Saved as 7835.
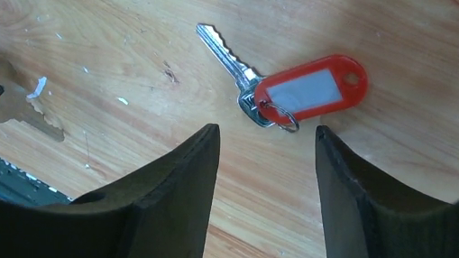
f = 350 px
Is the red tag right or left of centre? right
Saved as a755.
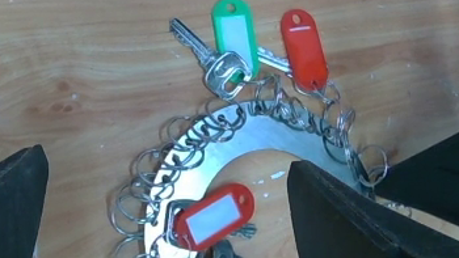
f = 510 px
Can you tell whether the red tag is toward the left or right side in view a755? right
